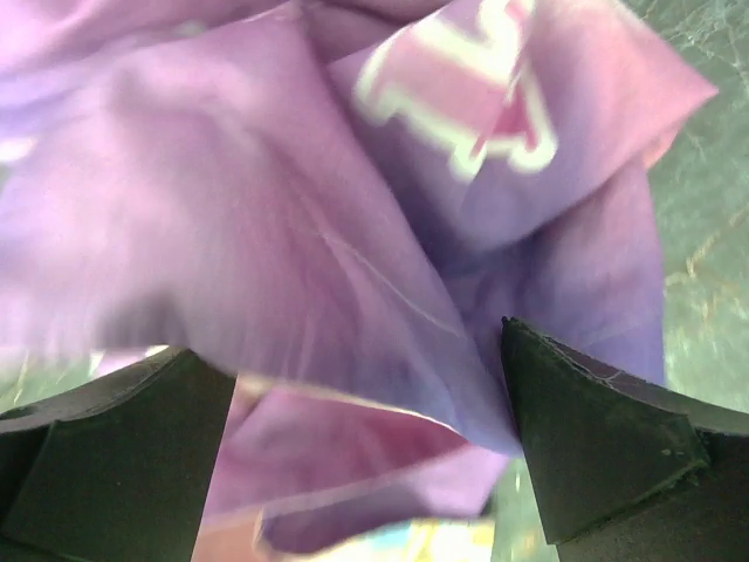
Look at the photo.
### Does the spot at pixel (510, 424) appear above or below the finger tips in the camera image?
The spot at pixel (510, 424) appears below the finger tips in the camera image.

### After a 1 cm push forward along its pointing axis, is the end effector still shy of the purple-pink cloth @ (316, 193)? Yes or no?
yes

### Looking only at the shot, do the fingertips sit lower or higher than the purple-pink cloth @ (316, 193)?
In the shot, the fingertips appear lower than the purple-pink cloth @ (316, 193).

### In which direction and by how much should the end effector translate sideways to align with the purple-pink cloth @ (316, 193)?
With respect to the gripper tips, the lateral displacement of the purple-pink cloth @ (316, 193) is 1.5 cm to the left.

